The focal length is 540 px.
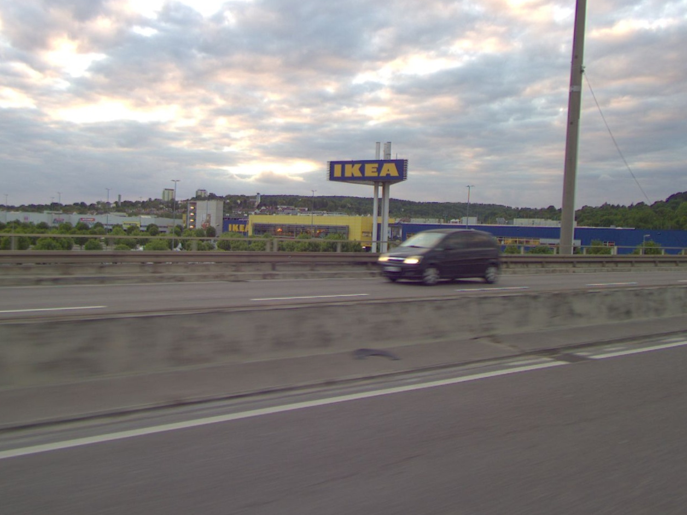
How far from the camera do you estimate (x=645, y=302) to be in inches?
428

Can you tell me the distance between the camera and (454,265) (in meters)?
16.2

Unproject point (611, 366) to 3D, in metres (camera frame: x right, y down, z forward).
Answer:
(3.24, 1.27, 7.04)

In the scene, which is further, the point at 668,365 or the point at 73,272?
the point at 73,272

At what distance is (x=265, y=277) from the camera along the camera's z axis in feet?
51.9

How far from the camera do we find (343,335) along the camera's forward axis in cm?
655

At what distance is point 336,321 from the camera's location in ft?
21.6

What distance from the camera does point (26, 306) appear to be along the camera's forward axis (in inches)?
349

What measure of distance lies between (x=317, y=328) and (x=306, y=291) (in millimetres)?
6556

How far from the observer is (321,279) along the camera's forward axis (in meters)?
16.3

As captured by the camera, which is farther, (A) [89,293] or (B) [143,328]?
(A) [89,293]

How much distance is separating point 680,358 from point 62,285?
1213cm

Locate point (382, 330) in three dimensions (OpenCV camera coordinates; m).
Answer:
(0.47, 0.89, 6.99)

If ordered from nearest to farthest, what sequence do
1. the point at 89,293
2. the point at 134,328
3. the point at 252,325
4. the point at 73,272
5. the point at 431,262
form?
1. the point at 134,328
2. the point at 252,325
3. the point at 89,293
4. the point at 73,272
5. the point at 431,262

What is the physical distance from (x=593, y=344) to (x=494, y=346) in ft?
6.14

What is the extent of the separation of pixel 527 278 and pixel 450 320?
1288 centimetres

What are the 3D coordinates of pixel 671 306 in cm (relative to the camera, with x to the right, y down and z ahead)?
(640, 93, 1145)

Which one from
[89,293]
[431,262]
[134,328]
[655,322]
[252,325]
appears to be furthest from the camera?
[431,262]

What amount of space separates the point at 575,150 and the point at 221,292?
29.8 m

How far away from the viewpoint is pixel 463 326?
7.86m

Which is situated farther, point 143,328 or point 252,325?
point 252,325

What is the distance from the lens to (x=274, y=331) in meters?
6.05

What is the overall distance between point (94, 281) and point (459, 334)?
9.36 m
